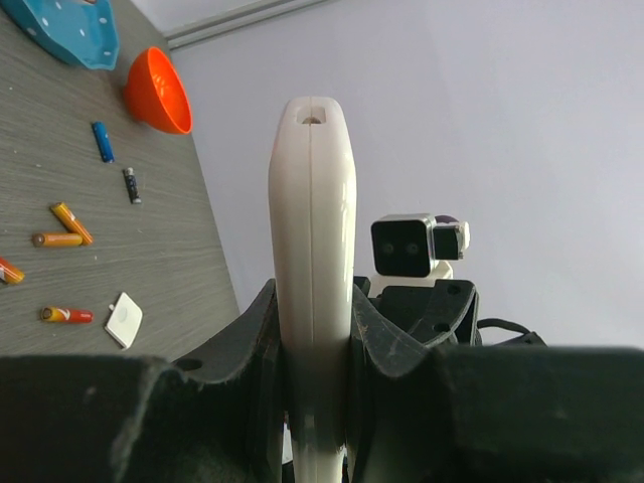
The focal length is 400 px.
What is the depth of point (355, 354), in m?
0.093
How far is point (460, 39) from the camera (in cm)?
74.9
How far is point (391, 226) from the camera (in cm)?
28.1
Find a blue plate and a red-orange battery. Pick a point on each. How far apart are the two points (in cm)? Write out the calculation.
Blue plate: at (74, 30), depth ≈ 41.6 cm
Red-orange battery: at (52, 314), depth ≈ 28.3 cm
Difference in the image plane ≈ 28.7 cm
Depth difference = 41.6 - 28.3 = 13.3 cm
Total distance = √(difference in the image plane² + depth difference²) = √(28.7² + 13.3²) = 31.6 cm
